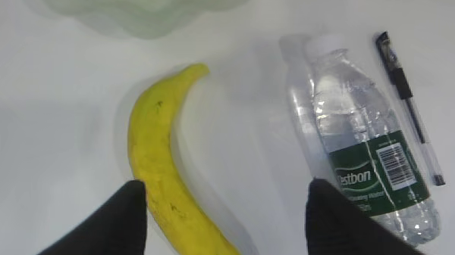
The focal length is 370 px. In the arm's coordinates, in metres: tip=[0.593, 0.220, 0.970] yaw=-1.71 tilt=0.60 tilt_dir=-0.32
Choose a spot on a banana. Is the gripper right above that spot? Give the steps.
Banana: pixel (167, 173)
Going straight down, the gripper lands at: (196, 198)
Error right in the picture ≈ -0.022 m
Error up in the picture ≈ 0.018 m
Picture right, in the arm's axes = (cos(yaw), sin(yaw)) = (cos(-1.71), sin(-1.71)) = (-0.139, -0.990)
Picture up, in the arm's axes = (-sin(yaw), cos(yaw)) = (0.990, -0.139)
Move = error right · picture right + error up · picture up = -0.022 · (-0.139, -0.990) + 0.018 · (0.990, -0.139) = (0.021, 0.019) m
Goal = tip + move = (0.593, 0.220) + (0.021, 0.019) = (0.614, 0.239) m
Distance to move = √(0.021² + 0.019²) = 0.028 m
Lined up (within 0.02 m)? 0.028 ≥ 0.02, so no
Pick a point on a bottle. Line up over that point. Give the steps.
Bottle: pixel (365, 159)
Going straight down, the gripper lands at: (196, 198)
Error right in the picture ≈ 0.123 m
Error up in the picture ≈ 0.029 m
Picture right, in the arm's axes = (cos(yaw), sin(yaw)) = (cos(-1.71), sin(-1.71)) = (-0.139, -0.990)
Picture up, in the arm's axes = (-sin(yaw), cos(yaw)) = (0.990, -0.139)
Move = error right · picture right + error up · picture up = 0.123 · (-0.139, -0.990) + 0.029 · (0.990, -0.139) = (0.012, -0.126) m
Goal = tip + move = (0.593, 0.220) + (0.012, -0.126) = (0.605, 0.094) m
Distance to move = √(0.012² + (-0.126)²) = 0.127 m
Already lined up (within 0.02 m)? 0.127 ≥ 0.02, so no
